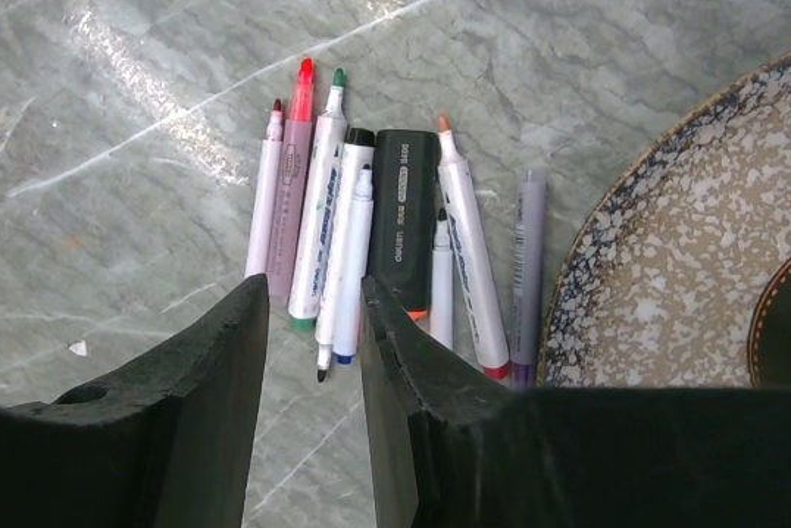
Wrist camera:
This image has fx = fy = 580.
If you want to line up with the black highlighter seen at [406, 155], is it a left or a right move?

right

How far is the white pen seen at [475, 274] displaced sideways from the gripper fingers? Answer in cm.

right: 6.3 cm

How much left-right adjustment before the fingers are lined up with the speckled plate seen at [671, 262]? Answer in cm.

right: 13.7 cm

